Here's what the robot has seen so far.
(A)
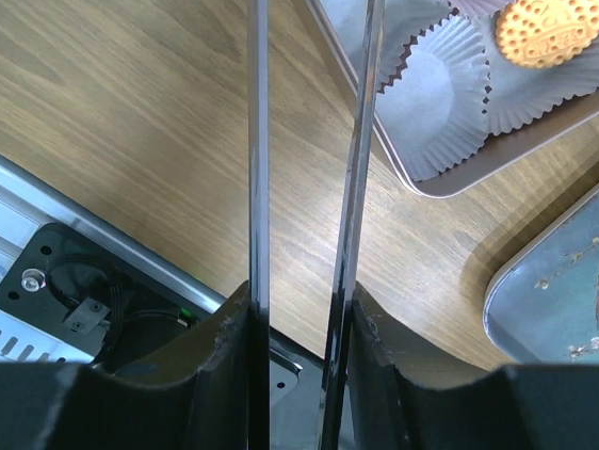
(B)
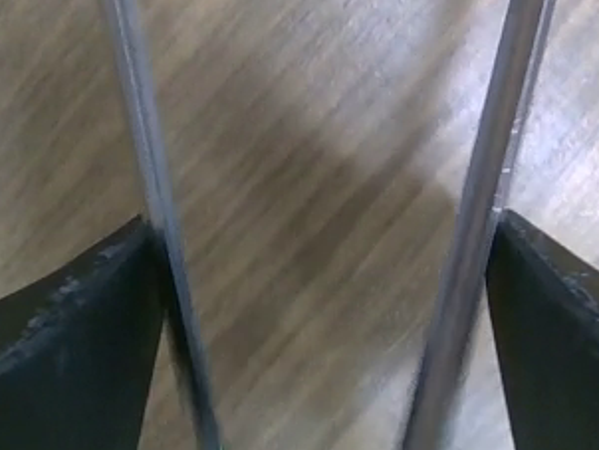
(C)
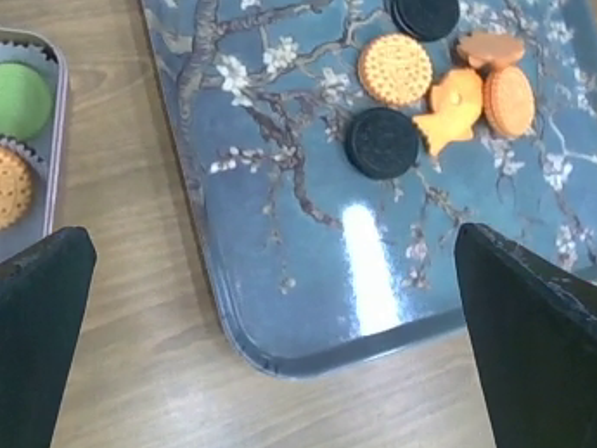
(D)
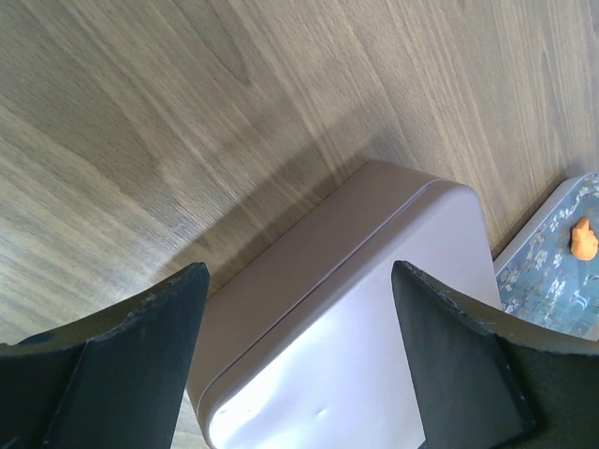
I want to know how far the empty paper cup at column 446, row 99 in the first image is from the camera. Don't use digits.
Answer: Two hundred thirty-three millimetres.
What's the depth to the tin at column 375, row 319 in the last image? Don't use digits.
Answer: One hundred eighty-three millimetres.
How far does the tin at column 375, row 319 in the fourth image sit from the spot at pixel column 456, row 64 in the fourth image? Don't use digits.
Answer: One hundred eighty-three millimetres.
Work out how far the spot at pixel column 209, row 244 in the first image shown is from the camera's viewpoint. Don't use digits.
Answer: Two hundred sixty-three millimetres.
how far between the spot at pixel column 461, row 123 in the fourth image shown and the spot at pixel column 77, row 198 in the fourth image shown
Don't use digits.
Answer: Two hundred fifty millimetres.
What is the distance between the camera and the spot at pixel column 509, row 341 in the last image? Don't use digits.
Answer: Sixty-nine millimetres.
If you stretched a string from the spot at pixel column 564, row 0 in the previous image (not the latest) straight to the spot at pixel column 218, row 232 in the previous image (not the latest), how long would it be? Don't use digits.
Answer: Three hundred four millimetres.
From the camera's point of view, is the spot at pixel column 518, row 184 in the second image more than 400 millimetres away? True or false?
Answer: False.
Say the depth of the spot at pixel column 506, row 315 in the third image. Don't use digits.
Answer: One hundred twenty-two millimetres.
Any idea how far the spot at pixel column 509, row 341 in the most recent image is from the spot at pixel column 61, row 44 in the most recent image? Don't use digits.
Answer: One hundred seventy-five millimetres.
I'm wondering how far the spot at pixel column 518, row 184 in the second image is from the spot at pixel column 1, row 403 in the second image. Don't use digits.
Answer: One hundred seventeen millimetres.
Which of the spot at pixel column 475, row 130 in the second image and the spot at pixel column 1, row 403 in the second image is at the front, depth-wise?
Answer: The spot at pixel column 1, row 403 in the second image.
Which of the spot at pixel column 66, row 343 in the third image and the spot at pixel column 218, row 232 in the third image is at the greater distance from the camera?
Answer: The spot at pixel column 218, row 232 in the third image.
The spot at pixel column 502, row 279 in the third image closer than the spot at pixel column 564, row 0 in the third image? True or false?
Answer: True.
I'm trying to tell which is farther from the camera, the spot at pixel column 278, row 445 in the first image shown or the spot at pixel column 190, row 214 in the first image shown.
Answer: The spot at pixel column 278, row 445 in the first image shown.
